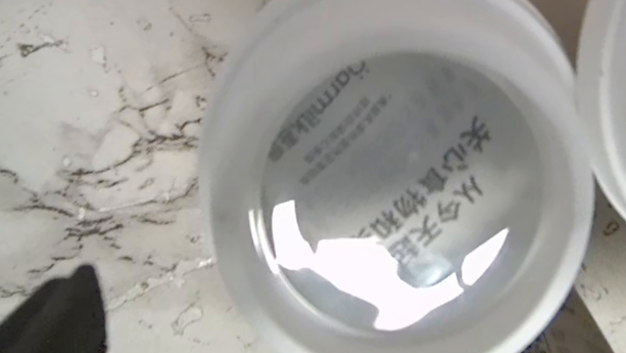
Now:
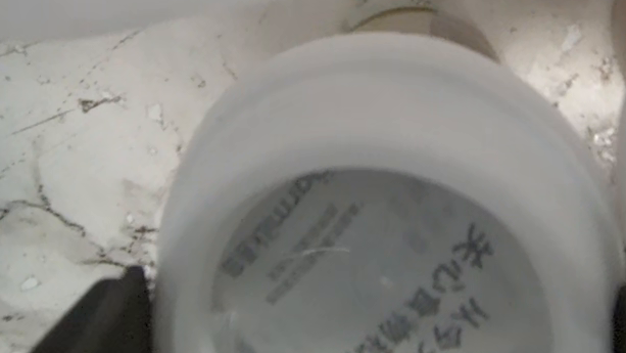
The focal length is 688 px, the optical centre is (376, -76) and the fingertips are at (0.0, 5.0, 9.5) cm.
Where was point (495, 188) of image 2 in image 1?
[512, 70]
